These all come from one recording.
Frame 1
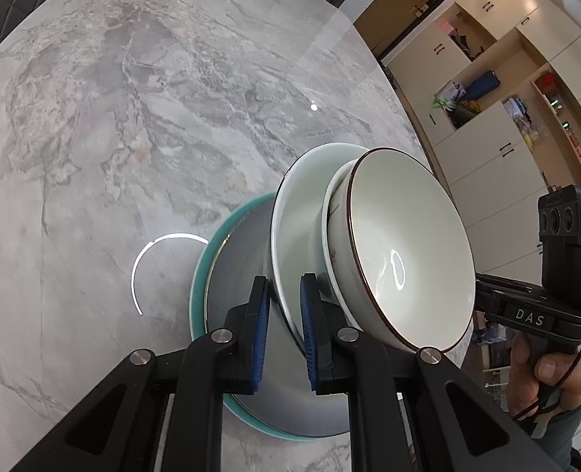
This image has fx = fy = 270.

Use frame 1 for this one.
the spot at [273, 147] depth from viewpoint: 282 millimetres
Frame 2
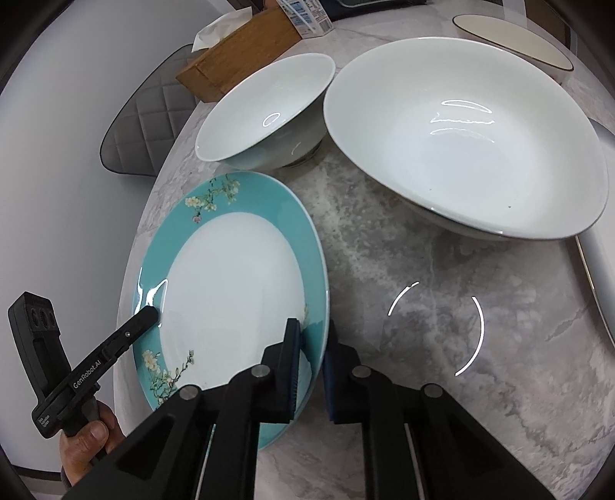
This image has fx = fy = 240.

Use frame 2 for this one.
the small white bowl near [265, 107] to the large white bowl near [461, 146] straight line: 166 millimetres
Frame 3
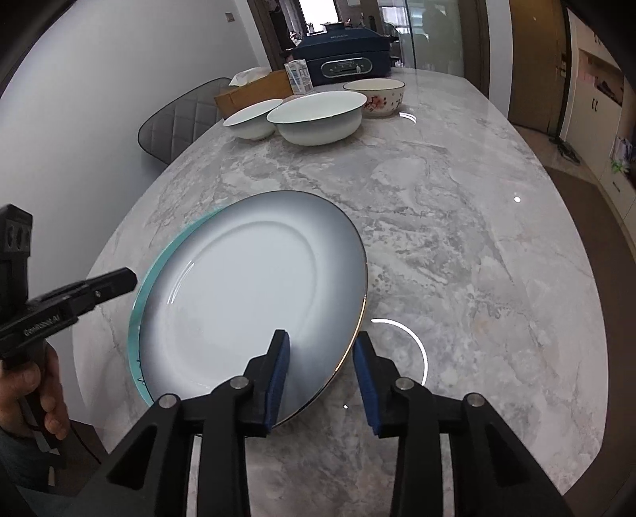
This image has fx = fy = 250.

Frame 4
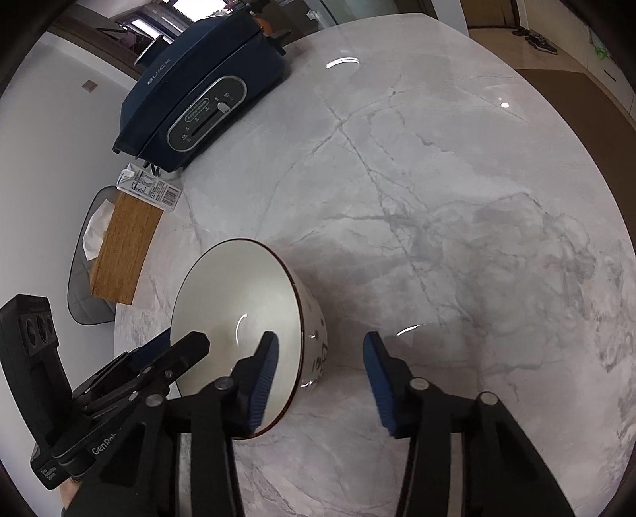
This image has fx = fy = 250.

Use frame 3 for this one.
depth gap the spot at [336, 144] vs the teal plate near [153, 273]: 122 millimetres
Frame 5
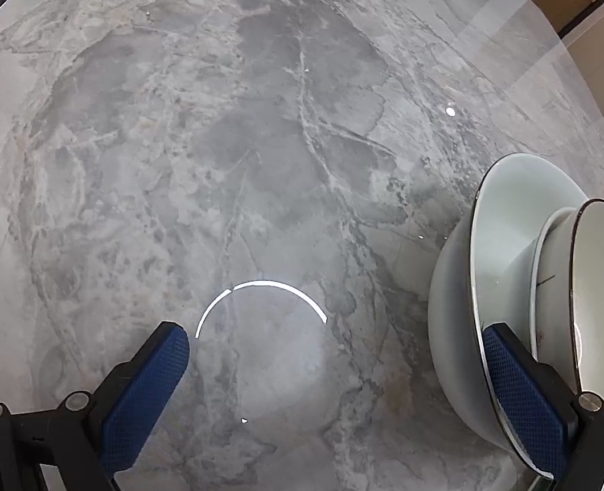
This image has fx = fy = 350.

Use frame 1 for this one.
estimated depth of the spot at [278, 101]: 315 millimetres
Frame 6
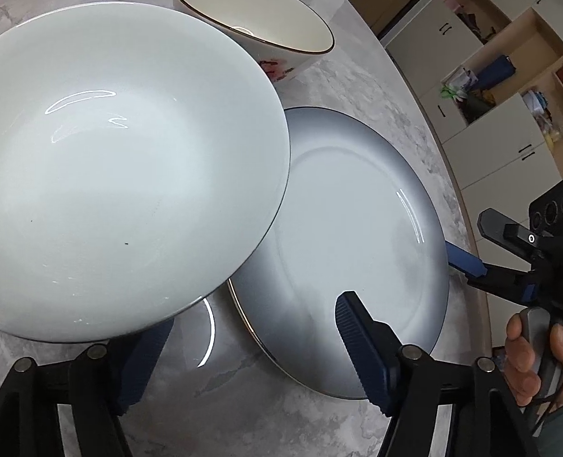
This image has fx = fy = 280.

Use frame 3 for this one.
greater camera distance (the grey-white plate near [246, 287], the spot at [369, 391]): the grey-white plate near [246, 287]
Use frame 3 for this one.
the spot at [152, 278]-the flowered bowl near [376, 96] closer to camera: the spot at [152, 278]
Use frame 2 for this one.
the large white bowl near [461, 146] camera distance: 123 millimetres
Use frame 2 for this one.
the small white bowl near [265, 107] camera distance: 177 millimetres
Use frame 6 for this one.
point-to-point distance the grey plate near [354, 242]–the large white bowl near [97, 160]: 174 millimetres
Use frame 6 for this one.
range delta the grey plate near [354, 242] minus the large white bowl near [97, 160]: 76 millimetres
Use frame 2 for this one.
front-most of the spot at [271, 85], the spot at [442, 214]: the spot at [442, 214]
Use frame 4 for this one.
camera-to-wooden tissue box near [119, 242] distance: 323 millimetres
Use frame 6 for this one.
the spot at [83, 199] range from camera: 113 millimetres
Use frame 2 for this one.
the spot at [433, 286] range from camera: 114 millimetres
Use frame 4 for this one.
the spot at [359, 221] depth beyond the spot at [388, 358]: 79 millimetres
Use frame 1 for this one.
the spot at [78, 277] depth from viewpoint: 148 millimetres
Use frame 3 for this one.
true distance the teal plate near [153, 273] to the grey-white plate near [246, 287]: 117 millimetres
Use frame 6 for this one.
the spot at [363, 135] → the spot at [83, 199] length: 221 millimetres
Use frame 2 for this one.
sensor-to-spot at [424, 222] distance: 124 millimetres
